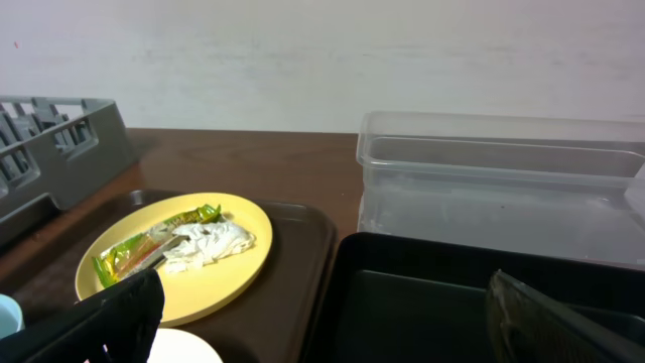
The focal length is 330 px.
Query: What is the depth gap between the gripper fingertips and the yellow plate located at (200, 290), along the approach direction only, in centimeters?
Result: 15.6 cm
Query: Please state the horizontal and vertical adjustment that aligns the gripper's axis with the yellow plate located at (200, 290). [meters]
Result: Left: 0.110 m, down: 0.145 m
